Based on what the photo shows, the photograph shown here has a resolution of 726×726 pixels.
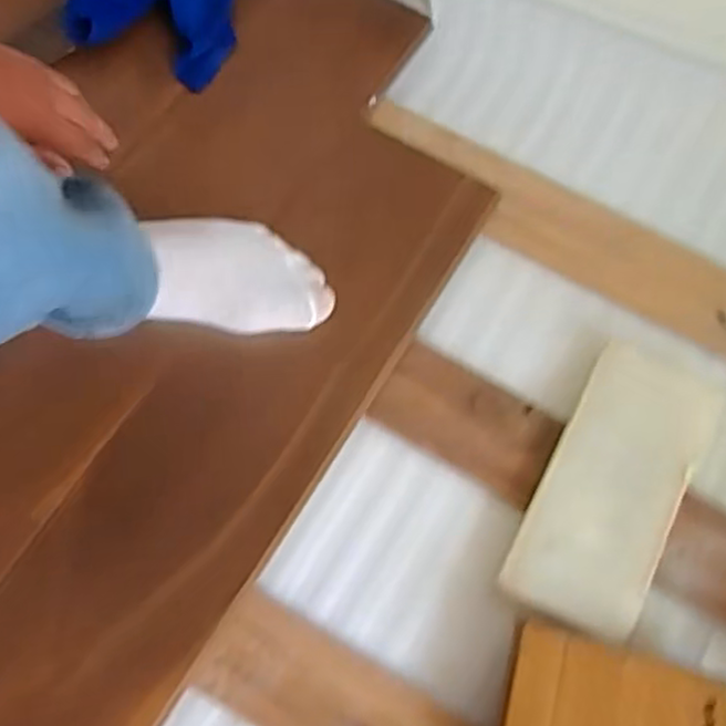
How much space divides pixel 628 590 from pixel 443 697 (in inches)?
6.18

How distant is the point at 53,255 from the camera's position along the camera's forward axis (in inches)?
13.11

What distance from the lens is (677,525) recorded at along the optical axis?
593mm

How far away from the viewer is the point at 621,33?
69.6cm

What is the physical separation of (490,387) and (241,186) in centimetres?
28.0

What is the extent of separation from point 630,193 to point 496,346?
9.10 inches

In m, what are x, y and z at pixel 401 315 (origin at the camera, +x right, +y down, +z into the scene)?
(0.031, -0.038, 0.637)

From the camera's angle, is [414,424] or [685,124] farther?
[685,124]

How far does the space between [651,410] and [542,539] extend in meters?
0.143

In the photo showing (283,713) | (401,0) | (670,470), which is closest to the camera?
(283,713)

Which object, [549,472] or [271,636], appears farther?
[549,472]

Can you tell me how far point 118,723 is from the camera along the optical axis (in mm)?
493

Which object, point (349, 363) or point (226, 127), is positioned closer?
point (349, 363)

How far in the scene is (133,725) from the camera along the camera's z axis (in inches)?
19.40

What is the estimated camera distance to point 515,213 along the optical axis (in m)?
0.707

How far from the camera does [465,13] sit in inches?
29.58

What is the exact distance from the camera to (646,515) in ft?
1.919

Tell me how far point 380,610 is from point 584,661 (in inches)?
5.88

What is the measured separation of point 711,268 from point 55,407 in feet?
1.875

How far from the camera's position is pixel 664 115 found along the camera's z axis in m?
0.711

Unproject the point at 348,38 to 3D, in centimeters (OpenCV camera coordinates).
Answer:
(-1.5, -31.7, 76.1)

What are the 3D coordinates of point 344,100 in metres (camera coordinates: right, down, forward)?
(-0.018, -0.249, 0.735)

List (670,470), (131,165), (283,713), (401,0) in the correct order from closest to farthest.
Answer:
(283,713) < (670,470) < (131,165) < (401,0)
